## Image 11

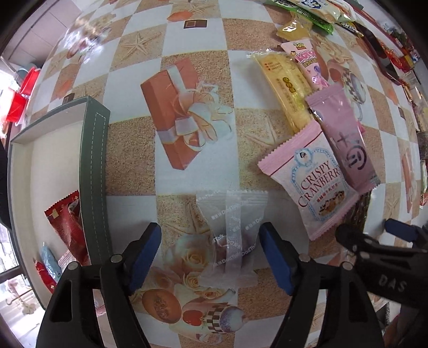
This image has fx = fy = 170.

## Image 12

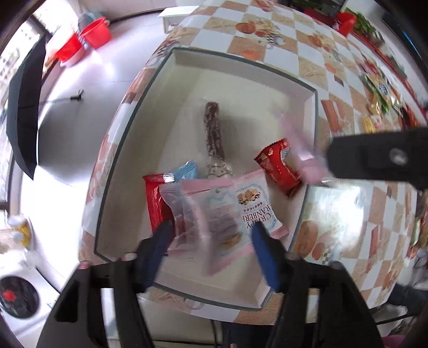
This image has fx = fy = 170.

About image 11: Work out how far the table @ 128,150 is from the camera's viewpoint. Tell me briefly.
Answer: 12.2cm or so.
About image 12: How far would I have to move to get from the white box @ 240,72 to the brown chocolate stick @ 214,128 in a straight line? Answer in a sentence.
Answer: The distance is about 10.1cm.
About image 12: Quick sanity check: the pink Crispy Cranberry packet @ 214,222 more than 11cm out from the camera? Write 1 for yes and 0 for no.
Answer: 1
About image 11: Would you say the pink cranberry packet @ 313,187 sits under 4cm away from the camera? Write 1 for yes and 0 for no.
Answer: 0
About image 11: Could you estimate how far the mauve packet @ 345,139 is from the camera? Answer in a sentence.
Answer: The mauve packet @ 345,139 sits about 9.3cm away.
